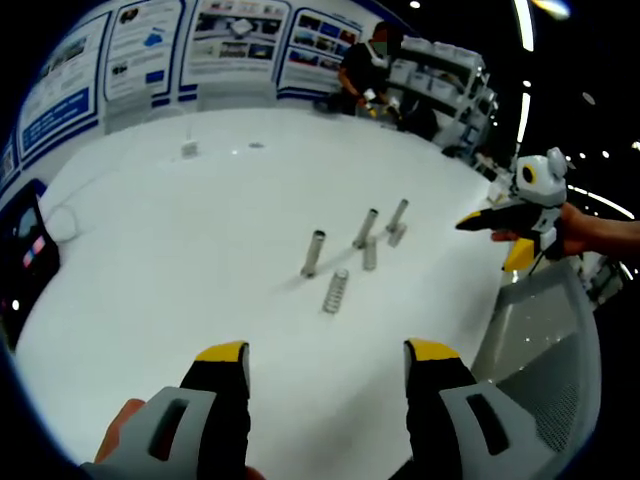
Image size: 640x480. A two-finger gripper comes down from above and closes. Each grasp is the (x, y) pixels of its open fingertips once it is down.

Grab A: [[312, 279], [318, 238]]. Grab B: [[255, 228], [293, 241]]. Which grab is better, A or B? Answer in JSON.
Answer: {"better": "A", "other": "misses"}

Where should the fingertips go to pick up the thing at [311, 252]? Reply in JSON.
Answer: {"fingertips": [[299, 250], [326, 262]]}

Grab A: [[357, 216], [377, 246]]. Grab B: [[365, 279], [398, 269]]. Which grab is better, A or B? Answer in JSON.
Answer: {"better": "A", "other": "misses"}

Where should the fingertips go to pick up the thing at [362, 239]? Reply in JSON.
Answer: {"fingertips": [[352, 229], [377, 238]]}

